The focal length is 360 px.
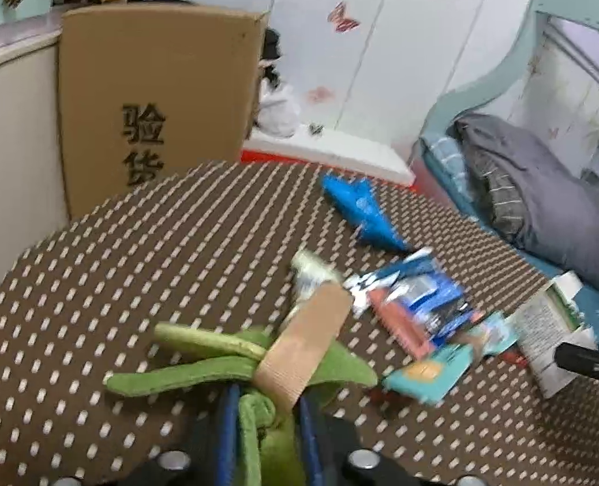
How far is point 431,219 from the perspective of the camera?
35.5cm

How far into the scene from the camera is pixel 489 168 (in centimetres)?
116.2

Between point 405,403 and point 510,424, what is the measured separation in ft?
0.282

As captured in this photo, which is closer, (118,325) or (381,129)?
(118,325)

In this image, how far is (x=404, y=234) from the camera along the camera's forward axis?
1.025 ft

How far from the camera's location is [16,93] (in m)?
0.490

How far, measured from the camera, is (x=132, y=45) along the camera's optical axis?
1.971 feet

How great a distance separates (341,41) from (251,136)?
58.1 centimetres

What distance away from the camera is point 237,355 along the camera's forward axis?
125mm

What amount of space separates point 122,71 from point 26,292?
66.6cm

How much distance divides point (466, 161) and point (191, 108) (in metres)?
1.109

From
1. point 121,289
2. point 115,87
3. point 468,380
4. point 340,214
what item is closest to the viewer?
point 121,289

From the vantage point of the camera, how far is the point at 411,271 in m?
0.238

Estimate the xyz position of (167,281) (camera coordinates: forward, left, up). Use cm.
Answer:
(19.4, 7.6, -2.1)

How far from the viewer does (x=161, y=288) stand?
188 mm

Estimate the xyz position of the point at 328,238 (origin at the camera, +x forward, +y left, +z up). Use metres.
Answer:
(0.270, -0.022, 0.004)

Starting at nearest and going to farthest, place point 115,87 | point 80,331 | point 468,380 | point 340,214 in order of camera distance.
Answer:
point 80,331 < point 468,380 < point 340,214 < point 115,87

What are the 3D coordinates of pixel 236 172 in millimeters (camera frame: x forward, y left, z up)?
(312, 55, 64)

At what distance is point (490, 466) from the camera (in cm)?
15.1

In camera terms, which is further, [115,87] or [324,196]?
[115,87]

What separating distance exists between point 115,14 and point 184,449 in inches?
31.14

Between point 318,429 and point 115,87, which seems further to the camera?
point 115,87
